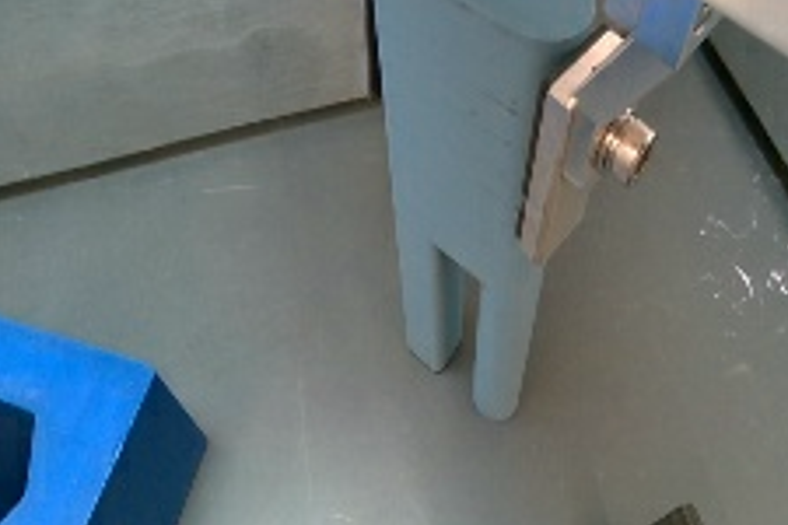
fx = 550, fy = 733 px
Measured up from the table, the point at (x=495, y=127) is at 0.127 m.
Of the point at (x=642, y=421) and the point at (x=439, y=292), the point at (x=439, y=292) is higher.
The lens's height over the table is 0.219 m.
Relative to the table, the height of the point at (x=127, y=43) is 0.041 m.
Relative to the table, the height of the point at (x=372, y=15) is 0.136 m.
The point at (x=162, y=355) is 0.000 m above the table.
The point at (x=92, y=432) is 0.050 m above the table.
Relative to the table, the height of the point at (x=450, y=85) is 0.130 m.
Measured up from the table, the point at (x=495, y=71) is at 0.140 m.
